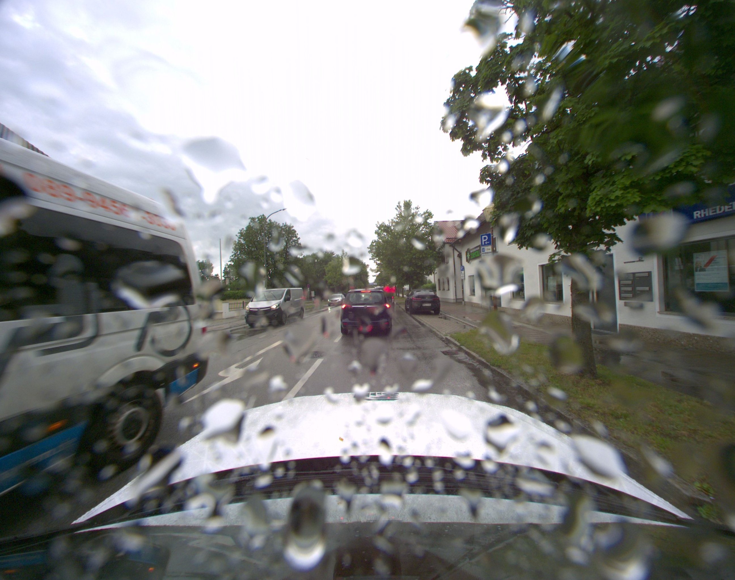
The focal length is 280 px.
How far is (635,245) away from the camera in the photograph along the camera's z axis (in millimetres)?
7312

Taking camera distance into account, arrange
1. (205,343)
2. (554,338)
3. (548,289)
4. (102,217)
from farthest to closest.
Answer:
(548,289), (554,338), (205,343), (102,217)

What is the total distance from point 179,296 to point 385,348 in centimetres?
672

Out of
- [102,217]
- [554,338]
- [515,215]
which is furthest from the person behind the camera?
[554,338]

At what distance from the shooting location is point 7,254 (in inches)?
68.0

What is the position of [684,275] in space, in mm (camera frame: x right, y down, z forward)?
(7612, -318, 6703)

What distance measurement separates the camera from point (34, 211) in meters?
1.90

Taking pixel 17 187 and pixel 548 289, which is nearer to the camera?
pixel 17 187

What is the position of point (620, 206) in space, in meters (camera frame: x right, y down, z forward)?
(2.59, -0.85, 2.88)

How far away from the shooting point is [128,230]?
8.36 feet

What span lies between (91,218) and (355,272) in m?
61.7

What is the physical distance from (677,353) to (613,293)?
113 inches

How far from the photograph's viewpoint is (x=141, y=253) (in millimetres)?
2896

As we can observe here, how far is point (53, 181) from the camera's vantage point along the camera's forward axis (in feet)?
6.84

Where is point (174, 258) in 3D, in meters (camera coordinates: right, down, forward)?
(-2.28, -0.34, 3.17)

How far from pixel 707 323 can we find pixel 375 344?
7371 millimetres

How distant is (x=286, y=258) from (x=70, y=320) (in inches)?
1284

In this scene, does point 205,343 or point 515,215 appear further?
point 515,215

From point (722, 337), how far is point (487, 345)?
14.4 ft

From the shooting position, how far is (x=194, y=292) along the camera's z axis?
3224 millimetres

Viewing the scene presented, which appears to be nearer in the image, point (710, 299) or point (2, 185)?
point (2, 185)

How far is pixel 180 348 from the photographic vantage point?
120 inches

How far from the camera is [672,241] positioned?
6.38 metres
